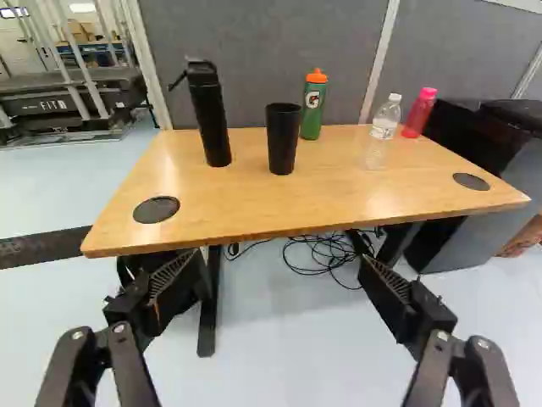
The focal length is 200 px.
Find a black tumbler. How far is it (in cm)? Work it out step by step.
Position in the image: (281, 140)
Edges: (283, 103), (283, 175)
Size in pixels = 175 - 103 = 72 px
True size: about 18.2 cm
Depth = focal length * true size / size in pixels = 200 * 18.2 / 72 = 50.6 cm
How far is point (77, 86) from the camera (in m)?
2.065
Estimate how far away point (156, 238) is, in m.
0.383
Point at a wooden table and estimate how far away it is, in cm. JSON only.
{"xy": [255, 204], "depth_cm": 46.9}
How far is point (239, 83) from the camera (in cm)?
76.7
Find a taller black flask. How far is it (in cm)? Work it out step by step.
Position in the image: (210, 119)
Edges: (196, 115), (224, 110)
Size in pixels = sqrt((224 - 196)^2 + (115 - 110)^2) = 28 px
True size: about 6.9 cm
Depth = focal length * true size / size in pixels = 200 * 6.9 / 28 = 49.3 cm
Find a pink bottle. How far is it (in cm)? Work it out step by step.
Position in the image: (419, 113)
Edges: (410, 109), (429, 116)
Size in pixels = sqrt((429 - 410)^2 + (116 - 109)^2) = 20 px
True size: about 7.3 cm
Depth = focal length * true size / size in pixels = 200 * 7.3 / 20 = 73.0 cm
